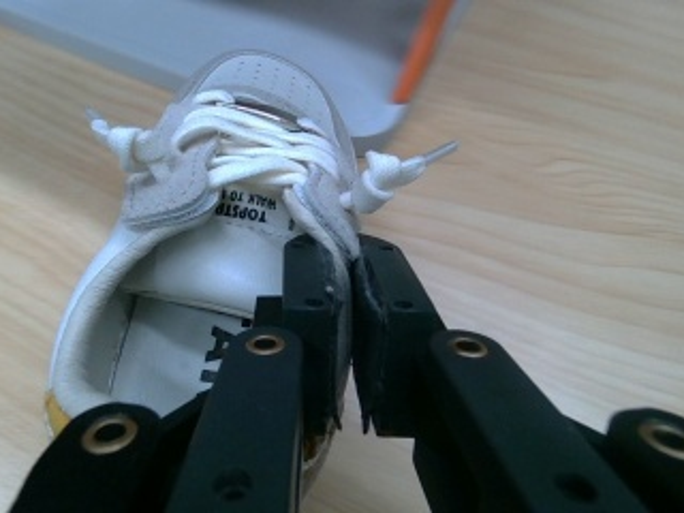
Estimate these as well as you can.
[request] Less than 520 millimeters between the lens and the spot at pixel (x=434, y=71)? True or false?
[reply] true
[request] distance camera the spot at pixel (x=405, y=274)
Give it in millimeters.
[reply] It's roughly 92 millimeters from the lens.
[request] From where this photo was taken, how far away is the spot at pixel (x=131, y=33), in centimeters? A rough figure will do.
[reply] 22 centimeters.
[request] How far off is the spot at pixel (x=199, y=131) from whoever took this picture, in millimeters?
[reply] Roughly 106 millimeters from the viewpoint.
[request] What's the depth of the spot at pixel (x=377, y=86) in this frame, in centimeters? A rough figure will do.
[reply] 22 centimeters, roughly.
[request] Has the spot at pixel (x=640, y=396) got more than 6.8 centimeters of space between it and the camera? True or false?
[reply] true
